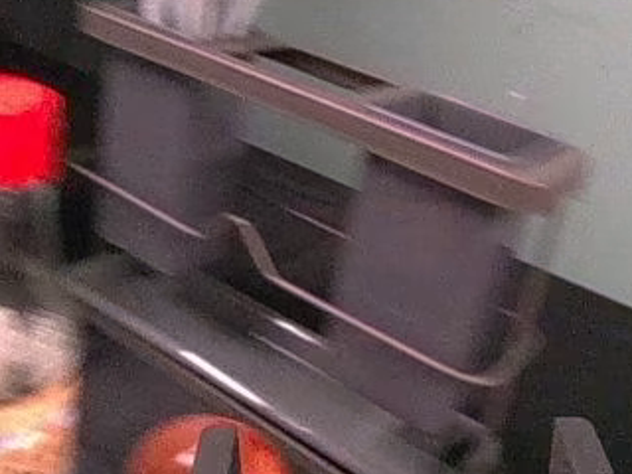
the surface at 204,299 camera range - 43 cm
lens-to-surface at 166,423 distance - 36 cm
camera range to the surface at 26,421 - 24 cm
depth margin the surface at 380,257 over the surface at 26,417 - 7 cm
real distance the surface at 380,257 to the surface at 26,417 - 14 cm
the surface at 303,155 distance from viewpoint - 102 cm
